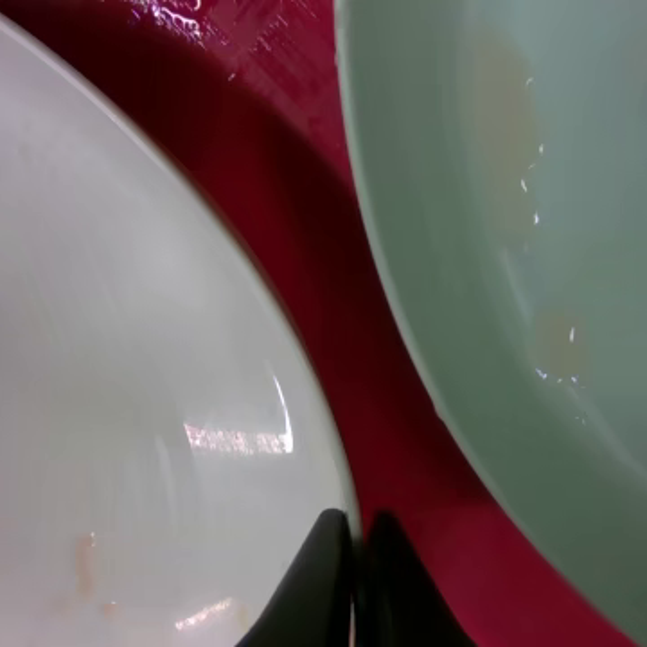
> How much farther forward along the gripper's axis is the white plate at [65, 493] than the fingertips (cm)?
~2.1 cm
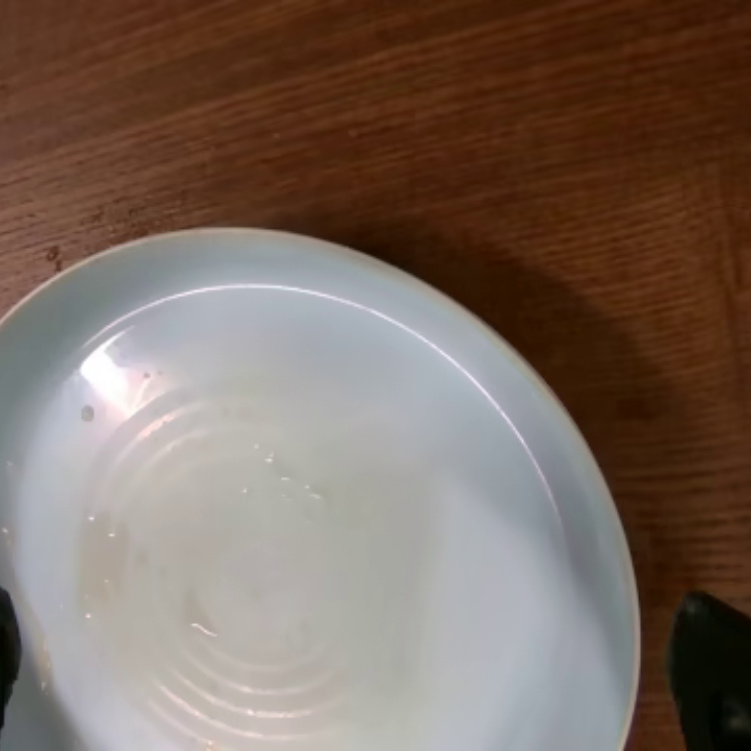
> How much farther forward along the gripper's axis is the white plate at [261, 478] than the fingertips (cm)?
~8.0 cm
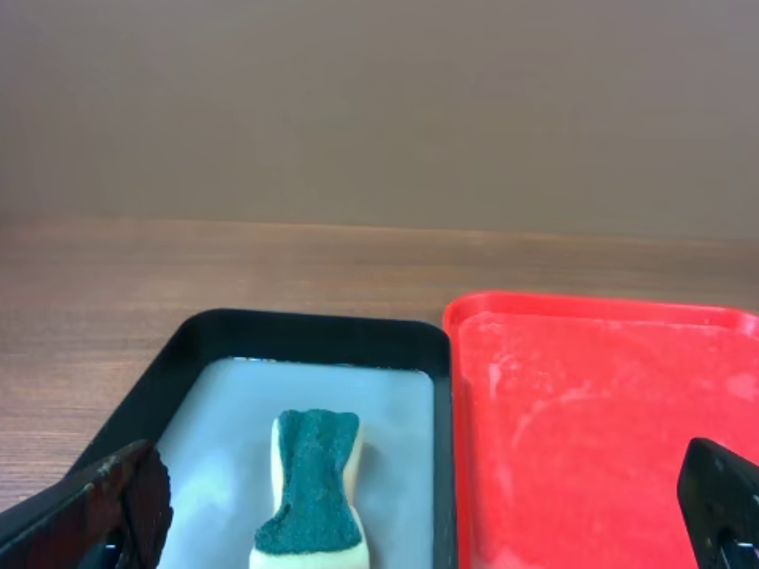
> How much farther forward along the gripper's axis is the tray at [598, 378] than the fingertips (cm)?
~24.4 cm
